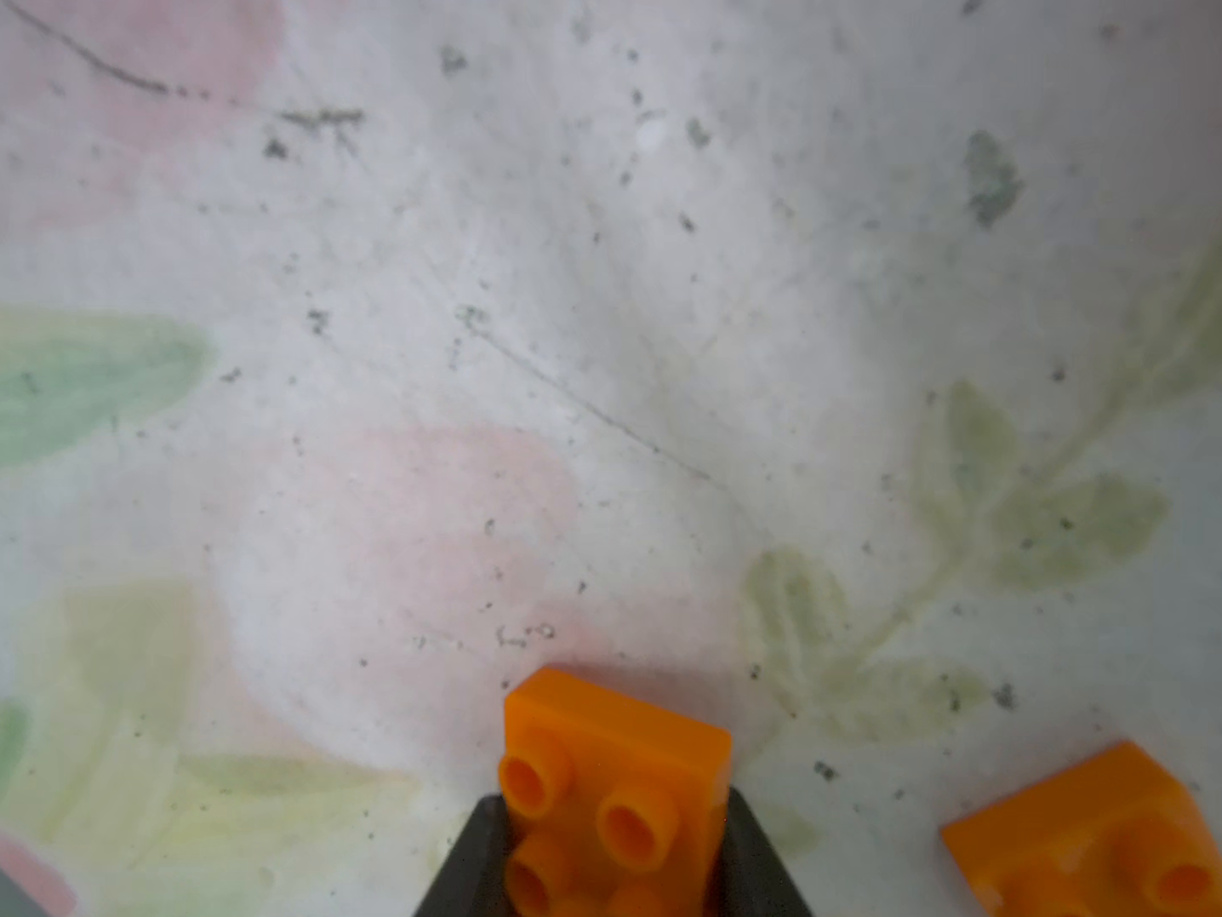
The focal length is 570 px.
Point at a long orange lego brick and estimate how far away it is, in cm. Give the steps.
Location: (619, 776)
Opposite edges: (515, 843), (714, 858)
Size in pixels = √((714 − 515)² + (858 − 843)²) = 200 px
True size ≈ 2.9 cm
Depth = focal length × true size / size in pixels = 570 × 2.9 / 200 = 8.3 cm
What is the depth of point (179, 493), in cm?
8.8
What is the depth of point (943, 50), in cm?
6.6
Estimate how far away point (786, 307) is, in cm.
7.5
